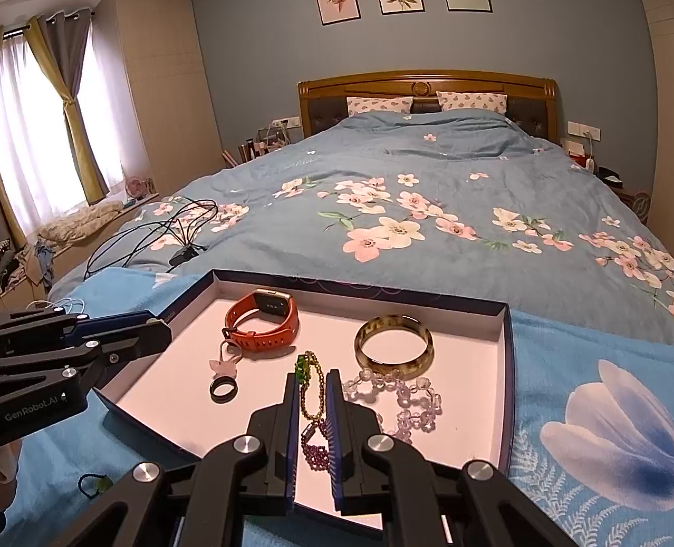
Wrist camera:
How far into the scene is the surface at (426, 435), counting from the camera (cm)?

Roughly 17.9 cm.

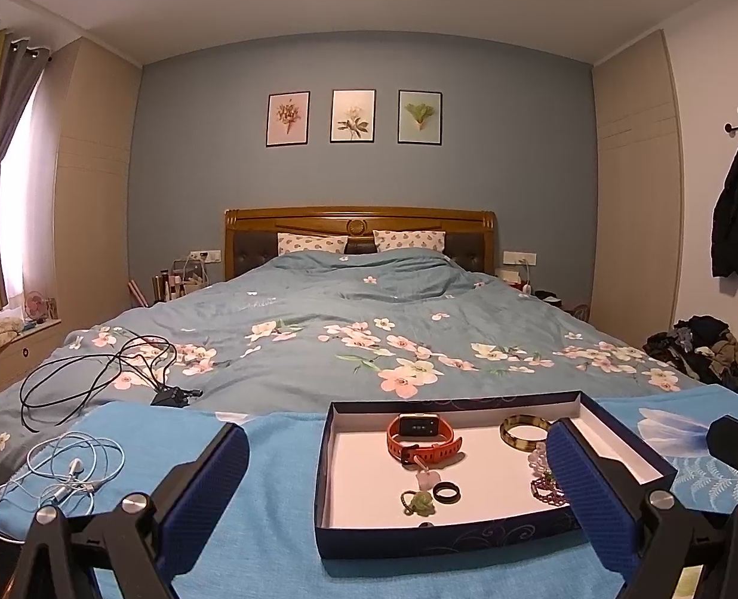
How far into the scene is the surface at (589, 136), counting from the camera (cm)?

Roughly 222.6 cm.

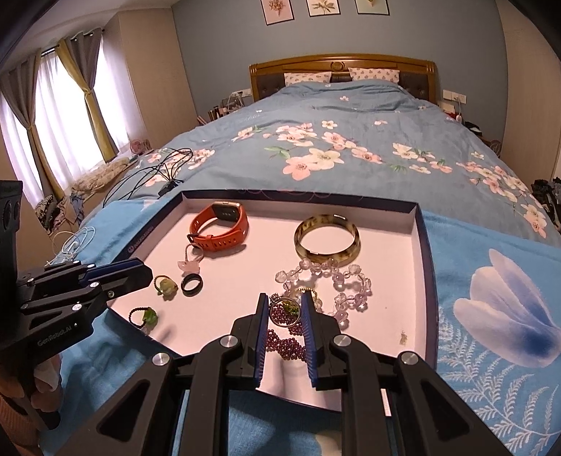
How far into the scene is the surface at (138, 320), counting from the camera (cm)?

Roughly 16.7 cm.

